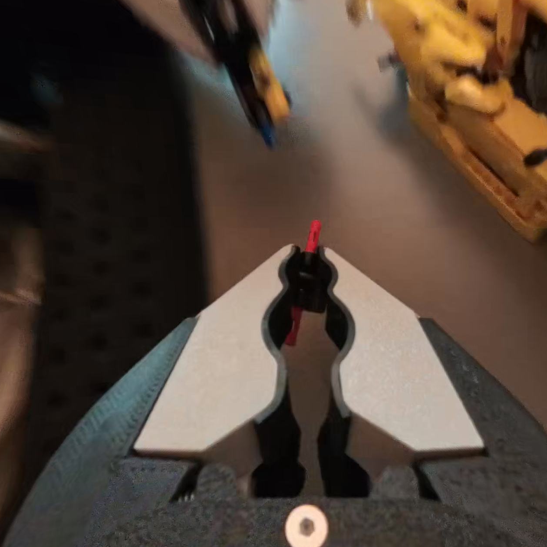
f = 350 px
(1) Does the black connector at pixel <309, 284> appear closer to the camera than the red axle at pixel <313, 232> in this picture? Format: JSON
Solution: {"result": true}
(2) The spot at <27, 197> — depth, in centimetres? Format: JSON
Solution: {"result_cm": 27.2}
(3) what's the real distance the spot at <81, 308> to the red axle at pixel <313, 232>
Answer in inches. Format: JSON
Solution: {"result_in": 5.1}
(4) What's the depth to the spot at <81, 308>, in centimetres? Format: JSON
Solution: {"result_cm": 19.6}
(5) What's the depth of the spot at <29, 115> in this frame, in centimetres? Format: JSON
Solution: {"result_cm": 31.0}
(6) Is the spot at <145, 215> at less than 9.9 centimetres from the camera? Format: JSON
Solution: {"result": false}
